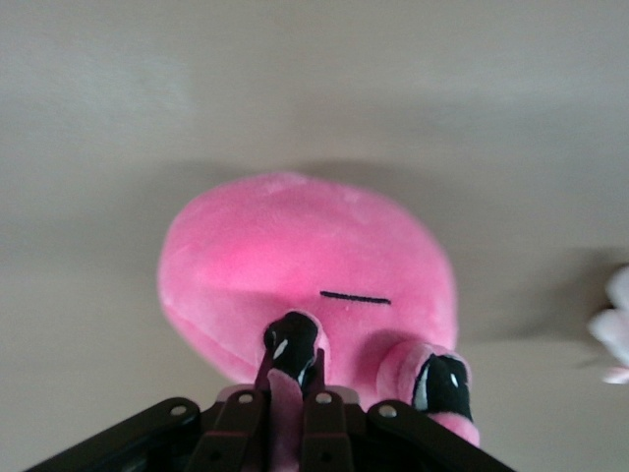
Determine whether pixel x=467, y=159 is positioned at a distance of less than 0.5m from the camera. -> yes
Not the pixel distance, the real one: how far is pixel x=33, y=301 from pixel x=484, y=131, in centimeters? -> 46.6cm
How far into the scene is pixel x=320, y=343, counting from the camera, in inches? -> 6.4in
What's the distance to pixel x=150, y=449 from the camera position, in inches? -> 3.9in
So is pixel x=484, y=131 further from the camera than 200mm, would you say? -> yes
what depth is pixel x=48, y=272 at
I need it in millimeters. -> 363mm
